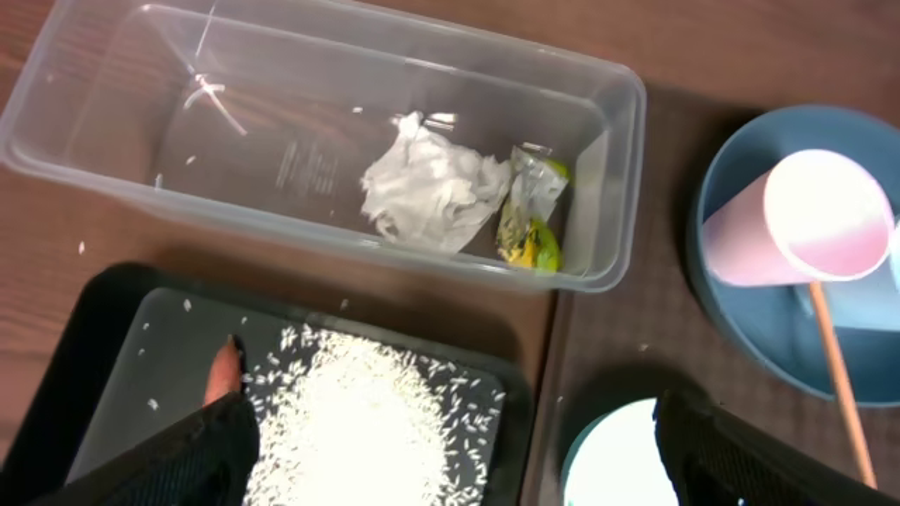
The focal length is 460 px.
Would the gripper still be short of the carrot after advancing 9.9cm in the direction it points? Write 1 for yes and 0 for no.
1

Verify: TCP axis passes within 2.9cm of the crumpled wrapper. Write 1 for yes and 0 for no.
1

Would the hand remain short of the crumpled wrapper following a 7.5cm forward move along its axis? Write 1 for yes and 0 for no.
1

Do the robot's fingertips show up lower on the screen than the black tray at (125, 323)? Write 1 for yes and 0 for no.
1

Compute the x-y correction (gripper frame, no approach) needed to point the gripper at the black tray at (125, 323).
left by 21.1cm and down by 9.7cm

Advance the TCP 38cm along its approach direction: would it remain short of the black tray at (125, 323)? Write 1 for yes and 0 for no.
0

